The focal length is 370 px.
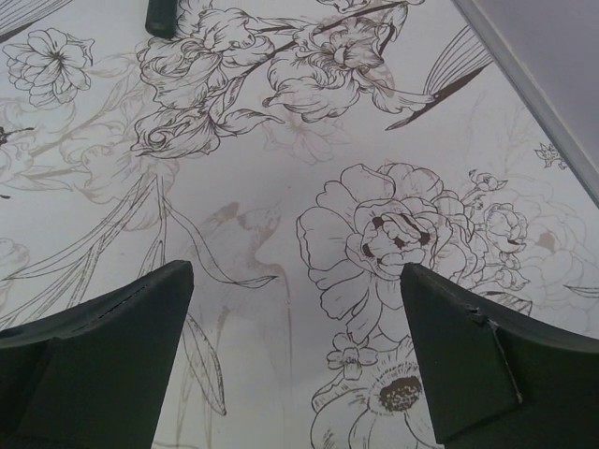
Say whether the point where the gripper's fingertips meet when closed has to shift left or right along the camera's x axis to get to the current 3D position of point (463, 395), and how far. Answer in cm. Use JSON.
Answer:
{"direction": "right", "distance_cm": 4.7}

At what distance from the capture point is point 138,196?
8.23 inches

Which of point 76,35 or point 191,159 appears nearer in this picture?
point 191,159

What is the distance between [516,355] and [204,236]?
16.5cm

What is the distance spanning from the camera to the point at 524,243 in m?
0.219

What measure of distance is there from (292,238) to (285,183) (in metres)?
0.035

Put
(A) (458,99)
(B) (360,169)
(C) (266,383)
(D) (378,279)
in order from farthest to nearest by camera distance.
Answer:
(A) (458,99) > (B) (360,169) > (D) (378,279) > (C) (266,383)

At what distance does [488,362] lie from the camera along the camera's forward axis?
83mm

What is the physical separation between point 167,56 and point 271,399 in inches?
8.77

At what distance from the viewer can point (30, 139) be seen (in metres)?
0.216

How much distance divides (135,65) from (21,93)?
0.070 meters

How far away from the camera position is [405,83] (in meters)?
0.254

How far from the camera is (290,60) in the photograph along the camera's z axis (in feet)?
0.828

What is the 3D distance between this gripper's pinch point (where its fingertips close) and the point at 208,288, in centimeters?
6.5

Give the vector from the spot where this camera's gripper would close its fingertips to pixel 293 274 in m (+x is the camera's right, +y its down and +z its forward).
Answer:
(0.001, 0.008, 0.052)

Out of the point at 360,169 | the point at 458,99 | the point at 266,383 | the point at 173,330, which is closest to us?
the point at 173,330

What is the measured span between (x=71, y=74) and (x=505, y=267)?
0.294m

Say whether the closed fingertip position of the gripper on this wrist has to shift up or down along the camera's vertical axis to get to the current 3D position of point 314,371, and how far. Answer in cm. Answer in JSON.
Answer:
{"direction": "down", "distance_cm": 5.5}

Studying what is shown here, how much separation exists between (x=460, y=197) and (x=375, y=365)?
4.47 inches

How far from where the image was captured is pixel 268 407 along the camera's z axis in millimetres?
177

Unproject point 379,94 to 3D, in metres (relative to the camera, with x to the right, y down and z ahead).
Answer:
(0.052, -0.089, 0.248)

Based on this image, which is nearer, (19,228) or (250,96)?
(19,228)

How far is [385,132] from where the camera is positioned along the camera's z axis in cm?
23.8

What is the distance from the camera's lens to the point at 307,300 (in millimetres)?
197

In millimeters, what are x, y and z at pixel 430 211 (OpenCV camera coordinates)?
(77, -9, 221)

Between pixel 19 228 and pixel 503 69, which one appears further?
pixel 503 69

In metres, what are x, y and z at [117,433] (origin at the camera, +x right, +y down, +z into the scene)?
(-0.046, 0.052, 0.091)
